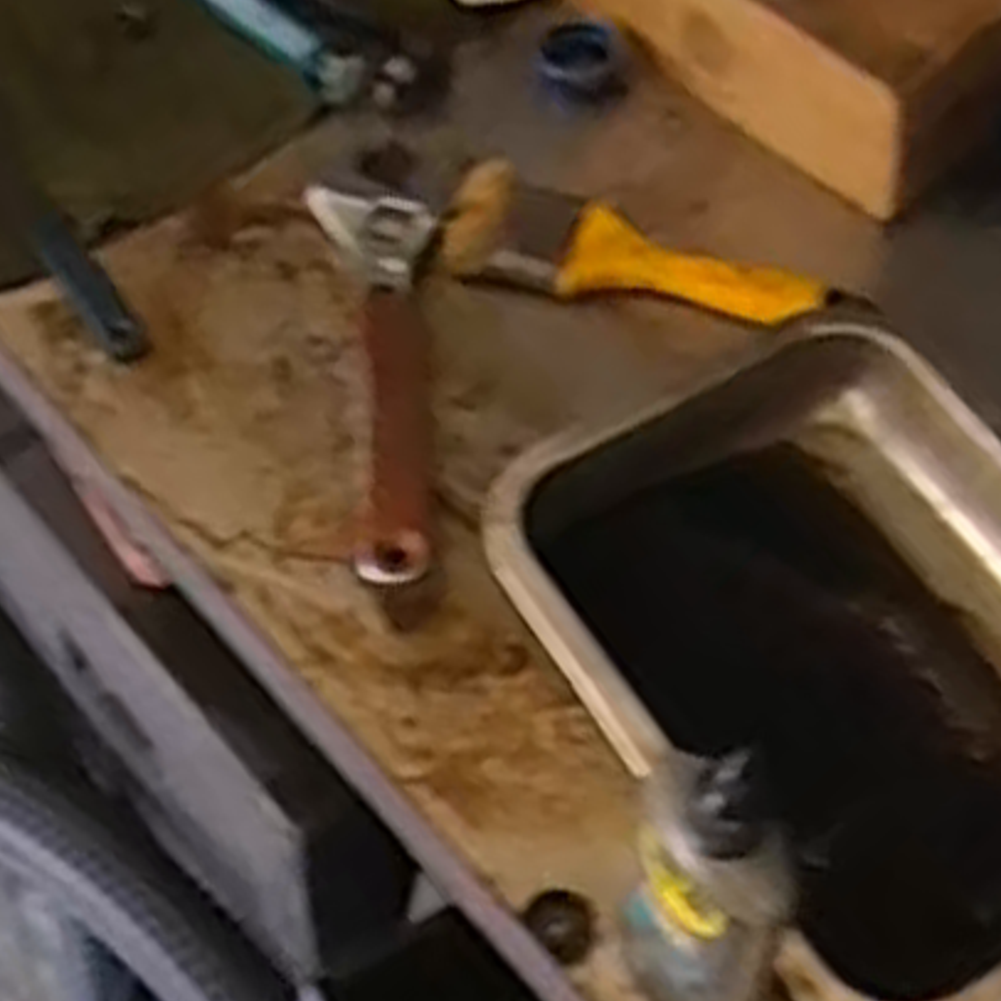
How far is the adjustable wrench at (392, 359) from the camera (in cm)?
73.3
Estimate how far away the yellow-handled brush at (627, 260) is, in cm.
76.3
